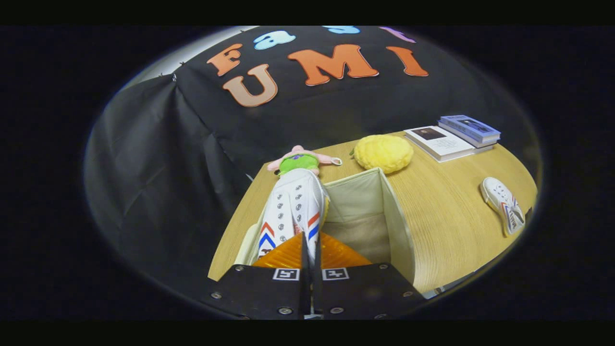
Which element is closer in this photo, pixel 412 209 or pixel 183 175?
pixel 412 209

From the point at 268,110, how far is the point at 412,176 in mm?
769

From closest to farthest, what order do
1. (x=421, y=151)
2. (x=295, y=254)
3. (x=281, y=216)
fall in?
(x=295, y=254)
(x=281, y=216)
(x=421, y=151)

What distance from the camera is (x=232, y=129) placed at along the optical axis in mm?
842

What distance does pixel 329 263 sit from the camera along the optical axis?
88 mm

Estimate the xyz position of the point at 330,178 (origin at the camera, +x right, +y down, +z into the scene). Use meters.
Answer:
(0.060, -0.003, 0.518)

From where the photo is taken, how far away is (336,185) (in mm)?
274

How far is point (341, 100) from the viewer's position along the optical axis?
2.260 ft

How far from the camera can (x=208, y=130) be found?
0.818 m

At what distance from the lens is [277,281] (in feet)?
0.206

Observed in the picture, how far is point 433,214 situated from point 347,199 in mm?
197

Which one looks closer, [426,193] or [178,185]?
[426,193]

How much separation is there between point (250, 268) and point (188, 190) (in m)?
0.917

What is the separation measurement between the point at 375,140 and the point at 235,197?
3.066 ft

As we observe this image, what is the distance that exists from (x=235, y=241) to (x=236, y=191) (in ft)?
2.053

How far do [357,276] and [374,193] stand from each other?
234 millimetres

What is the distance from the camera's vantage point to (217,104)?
724mm

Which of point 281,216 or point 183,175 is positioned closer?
point 281,216

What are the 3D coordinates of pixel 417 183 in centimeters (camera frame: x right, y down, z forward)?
(27.1, 1.4, 34.3)

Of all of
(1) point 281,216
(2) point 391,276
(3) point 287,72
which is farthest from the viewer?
(3) point 287,72

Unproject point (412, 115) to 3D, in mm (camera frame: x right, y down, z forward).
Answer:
(545, -402, 667)

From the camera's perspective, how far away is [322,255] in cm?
9.8

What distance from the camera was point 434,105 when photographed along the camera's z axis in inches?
23.12
